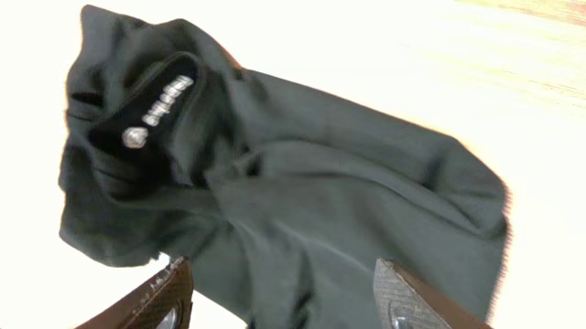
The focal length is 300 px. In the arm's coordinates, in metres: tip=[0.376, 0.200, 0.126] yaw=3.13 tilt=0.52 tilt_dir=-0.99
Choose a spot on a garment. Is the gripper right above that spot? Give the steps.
Garment: pixel (279, 184)
Spot straight below the gripper: (340, 215)
Gap right in the picture ≈ -0.043 m
Gap up in the picture ≈ 0.021 m
Picture right, in the arm's axes = (cos(yaw), sin(yaw)) = (cos(3.13), sin(3.13)) = (-1.000, 0.012)
Picture up, in the arm's axes = (-sin(yaw), cos(yaw)) = (-0.012, -1.000)
Move = gap right × picture right + gap up × picture up = -0.043 × (-1.000, 0.012) + 0.021 × (-0.012, -1.000) = (0.043, -0.022) m
New position = tip + move = (0.376, 0.200) + (0.043, -0.022) = (0.419, 0.178) m
Distance to move = √(0.043² + (-0.022)²) = 0.048 m
Lined up (within 0.02 m)? 0.048 ≥ 0.02, so no
